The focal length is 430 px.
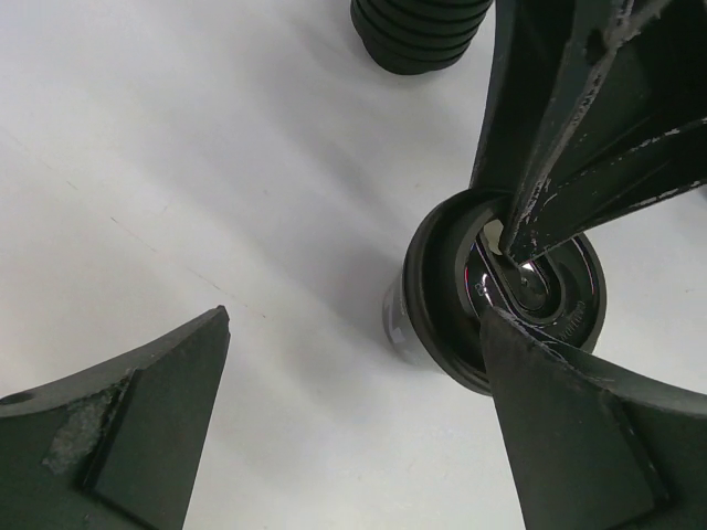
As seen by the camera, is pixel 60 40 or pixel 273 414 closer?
pixel 273 414

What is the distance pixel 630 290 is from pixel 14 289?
38.8 centimetres

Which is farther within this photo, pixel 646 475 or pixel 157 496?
pixel 157 496

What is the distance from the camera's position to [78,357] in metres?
0.23

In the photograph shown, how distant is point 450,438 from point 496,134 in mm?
171

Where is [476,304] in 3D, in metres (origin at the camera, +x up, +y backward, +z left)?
(-0.014, -0.168, -0.046)

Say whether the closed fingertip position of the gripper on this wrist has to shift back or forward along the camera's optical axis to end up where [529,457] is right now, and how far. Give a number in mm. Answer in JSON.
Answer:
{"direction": "back", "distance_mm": 41}

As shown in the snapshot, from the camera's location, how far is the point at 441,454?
0.25m

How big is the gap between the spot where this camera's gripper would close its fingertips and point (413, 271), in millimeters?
39

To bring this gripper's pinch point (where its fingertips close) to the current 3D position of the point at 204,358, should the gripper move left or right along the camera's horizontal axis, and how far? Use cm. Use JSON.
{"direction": "left", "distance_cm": 4.3}

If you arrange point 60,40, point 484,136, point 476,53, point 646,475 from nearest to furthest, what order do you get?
point 646,475 < point 484,136 < point 60,40 < point 476,53

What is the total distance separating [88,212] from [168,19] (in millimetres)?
147

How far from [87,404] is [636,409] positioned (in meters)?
0.09

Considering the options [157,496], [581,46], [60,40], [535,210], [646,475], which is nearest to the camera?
[646,475]

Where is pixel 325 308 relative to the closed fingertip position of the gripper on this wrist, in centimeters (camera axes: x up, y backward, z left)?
(-0.7, -11.7, 1.8)

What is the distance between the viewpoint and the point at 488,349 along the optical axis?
0.14 metres

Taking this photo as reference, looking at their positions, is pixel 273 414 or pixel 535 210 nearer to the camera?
pixel 535 210

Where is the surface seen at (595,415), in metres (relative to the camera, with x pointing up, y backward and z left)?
(-0.027, -0.077, -0.043)

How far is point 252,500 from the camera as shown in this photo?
228mm

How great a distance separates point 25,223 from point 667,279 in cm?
42.4

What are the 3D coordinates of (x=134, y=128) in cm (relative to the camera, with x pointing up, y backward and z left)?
(8.8, -26.9, 14.0)

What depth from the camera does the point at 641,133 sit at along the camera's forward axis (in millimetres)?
143

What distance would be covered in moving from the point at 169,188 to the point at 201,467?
0.16 meters

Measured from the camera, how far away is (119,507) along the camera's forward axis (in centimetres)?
8.2

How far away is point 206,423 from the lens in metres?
0.13

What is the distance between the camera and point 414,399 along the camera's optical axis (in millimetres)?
256

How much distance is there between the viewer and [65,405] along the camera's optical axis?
7.1 centimetres
